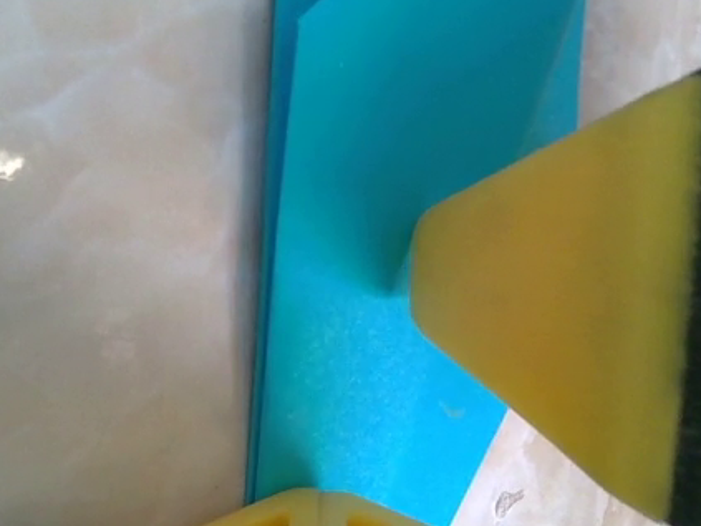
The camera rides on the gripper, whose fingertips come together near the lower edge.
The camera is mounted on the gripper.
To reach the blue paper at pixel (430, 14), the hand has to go right.
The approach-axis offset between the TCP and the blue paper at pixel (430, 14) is 4.1 cm.
